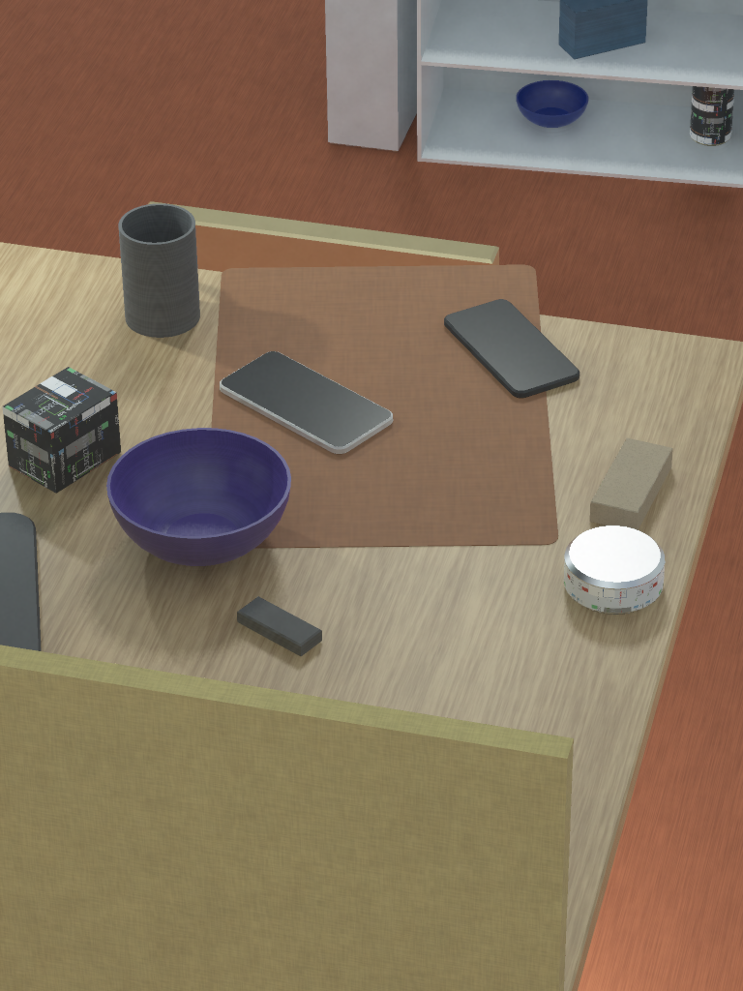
| the phone @ (511,348) camera distance | 287 centimetres |
| the box @ (631,484) depth (from camera) | 268 centimetres |
| point (367,818) observed depth | 202 centimetres |
| line length the box @ (631,484) to the bowl @ (199,495) | 38 centimetres |
| point (544,170) distance from viewpoint | 476 centimetres |
| front-most of point (700,594), point (120,541) | point (120,541) |
| distance point (700,594) to point (120,541) | 142 centimetres |
